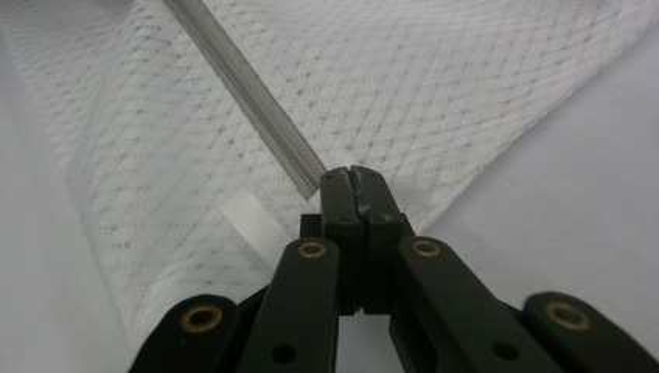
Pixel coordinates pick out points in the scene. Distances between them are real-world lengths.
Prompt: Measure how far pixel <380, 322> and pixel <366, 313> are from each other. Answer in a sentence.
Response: Pixel <366, 313> lies at a distance from pixel <380, 322> of about 2.6 centimetres.

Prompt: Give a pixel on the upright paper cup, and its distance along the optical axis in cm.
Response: I don't see the upright paper cup anywhere in the frame.

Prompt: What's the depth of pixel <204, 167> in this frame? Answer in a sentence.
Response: The camera sees pixel <204, 167> at a depth of 11.3 centimetres.

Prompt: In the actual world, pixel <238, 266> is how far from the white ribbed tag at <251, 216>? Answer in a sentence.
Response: The estimated distance from the white ribbed tag at <251, 216> to pixel <238, 266> is 1.4 centimetres.

